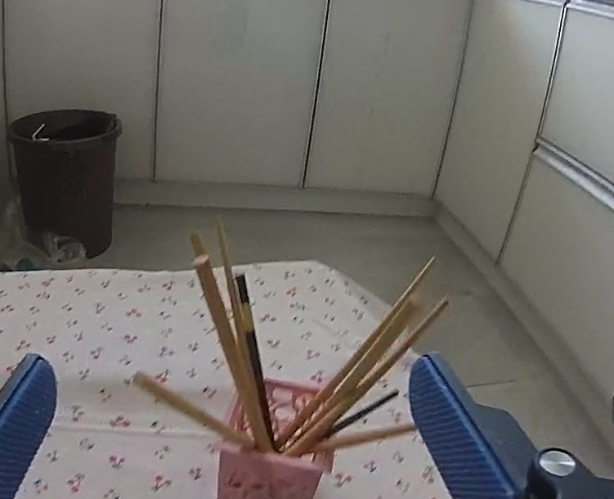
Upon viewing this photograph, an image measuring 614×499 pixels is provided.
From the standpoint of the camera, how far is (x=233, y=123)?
48.90 inches

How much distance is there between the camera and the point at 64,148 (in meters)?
0.894

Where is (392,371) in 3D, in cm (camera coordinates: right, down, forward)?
(9.5, 13.2, 53.3)

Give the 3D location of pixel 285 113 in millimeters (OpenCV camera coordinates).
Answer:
(-50, -347, 1258)

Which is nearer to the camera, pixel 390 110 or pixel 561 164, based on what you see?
pixel 561 164

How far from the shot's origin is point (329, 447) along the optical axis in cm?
30.2

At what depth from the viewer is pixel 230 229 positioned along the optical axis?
129.5 centimetres

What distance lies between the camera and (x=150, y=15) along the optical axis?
1054 mm

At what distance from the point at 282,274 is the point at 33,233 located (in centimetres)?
63.4

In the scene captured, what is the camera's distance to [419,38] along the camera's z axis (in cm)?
122.2

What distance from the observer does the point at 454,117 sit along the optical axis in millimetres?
1345

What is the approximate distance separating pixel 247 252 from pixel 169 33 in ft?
1.846

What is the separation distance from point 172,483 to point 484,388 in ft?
2.350

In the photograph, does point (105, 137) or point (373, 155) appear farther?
point (373, 155)

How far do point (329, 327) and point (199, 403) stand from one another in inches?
7.38

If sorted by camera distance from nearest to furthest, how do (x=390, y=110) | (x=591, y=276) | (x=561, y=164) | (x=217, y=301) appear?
(x=217, y=301) → (x=591, y=276) → (x=561, y=164) → (x=390, y=110)

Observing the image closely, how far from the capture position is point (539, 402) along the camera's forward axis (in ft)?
2.938

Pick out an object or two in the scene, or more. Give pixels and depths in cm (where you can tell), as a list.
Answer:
- pink holder [275,472]: 30.6 cm
- chopsticks [236,349]
